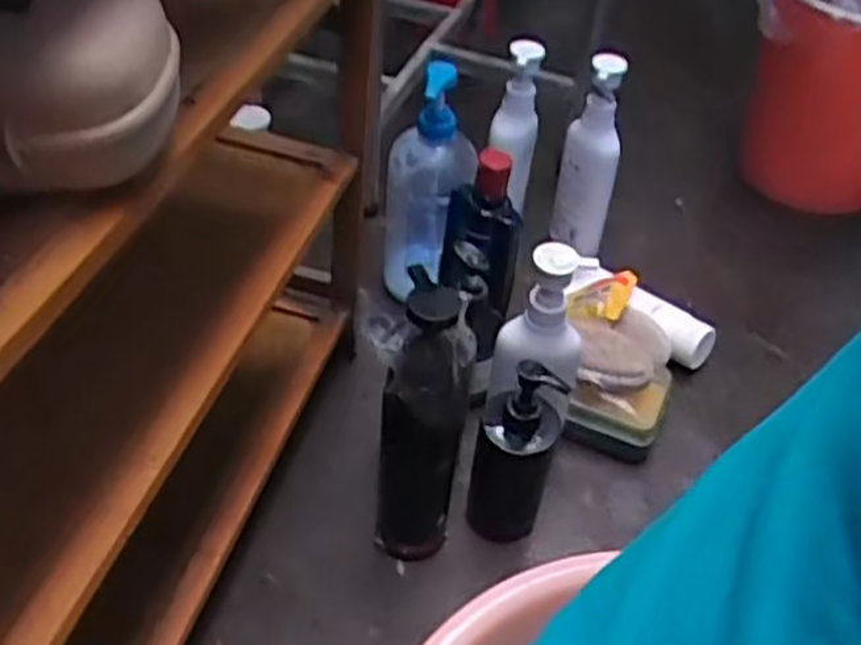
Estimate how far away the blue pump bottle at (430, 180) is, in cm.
88.0
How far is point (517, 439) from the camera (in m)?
0.70
